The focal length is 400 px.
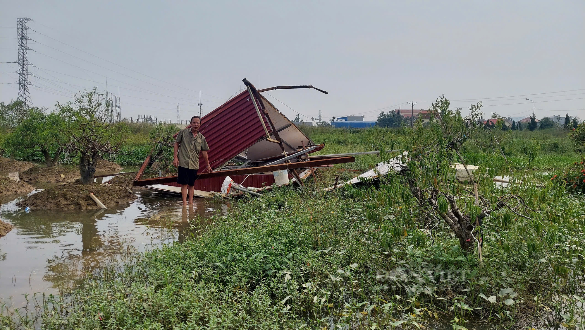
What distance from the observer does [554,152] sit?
59.9 ft

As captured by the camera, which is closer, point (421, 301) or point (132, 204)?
point (421, 301)

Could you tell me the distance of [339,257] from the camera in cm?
402

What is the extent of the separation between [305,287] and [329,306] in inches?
13.5

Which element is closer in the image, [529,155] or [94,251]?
[529,155]

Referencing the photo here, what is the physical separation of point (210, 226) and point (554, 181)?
681 centimetres

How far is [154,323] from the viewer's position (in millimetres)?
2637

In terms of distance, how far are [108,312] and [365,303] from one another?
1.97 metres

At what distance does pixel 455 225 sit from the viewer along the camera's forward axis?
3875mm

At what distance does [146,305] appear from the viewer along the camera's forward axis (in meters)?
2.88

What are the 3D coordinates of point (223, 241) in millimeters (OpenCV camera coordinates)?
(-755, 837, 4367)

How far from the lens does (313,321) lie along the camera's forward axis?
3100mm

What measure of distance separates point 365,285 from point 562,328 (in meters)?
1.50

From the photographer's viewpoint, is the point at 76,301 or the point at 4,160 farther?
the point at 4,160

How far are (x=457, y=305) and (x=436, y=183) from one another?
108 cm

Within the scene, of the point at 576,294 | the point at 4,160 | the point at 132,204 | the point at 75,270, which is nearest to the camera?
the point at 576,294

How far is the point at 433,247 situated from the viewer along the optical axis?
3.90 meters

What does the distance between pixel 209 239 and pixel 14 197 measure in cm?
654

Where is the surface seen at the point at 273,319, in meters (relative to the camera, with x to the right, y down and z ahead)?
(-0.14, 1.12, 2.88)

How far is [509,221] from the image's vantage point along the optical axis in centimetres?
344

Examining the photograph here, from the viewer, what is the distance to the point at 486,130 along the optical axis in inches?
157

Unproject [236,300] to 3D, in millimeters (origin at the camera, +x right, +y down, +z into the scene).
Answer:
(-463, 1110, 3260)

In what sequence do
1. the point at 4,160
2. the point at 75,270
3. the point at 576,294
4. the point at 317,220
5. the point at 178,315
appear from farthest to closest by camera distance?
the point at 4,160 → the point at 317,220 → the point at 75,270 → the point at 576,294 → the point at 178,315
